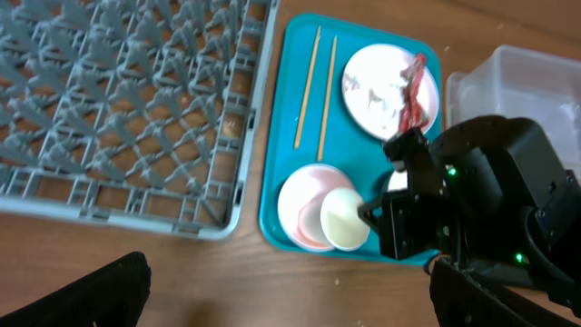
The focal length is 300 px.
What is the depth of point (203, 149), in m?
0.41
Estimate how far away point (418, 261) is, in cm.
46.7
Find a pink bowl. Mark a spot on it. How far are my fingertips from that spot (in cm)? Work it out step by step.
Where the fingertips would meet: pixel (288, 268), depth ≈ 9.5 cm
Pink bowl: pixel (318, 178), depth ≈ 43.3 cm
Ahead = object depth - fingertip depth = 43.3 - 9.5 = 33.8 cm
Right of the fingertips ≈ 4.0 cm
Down from the fingertips ≈ -1.3 cm
Distance = sqrt(ahead^2 + right^2 + down^2) = sqrt(33.8^2 + 4.0^2 + (-1.3)^2) = 34.1 cm
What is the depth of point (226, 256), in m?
0.42
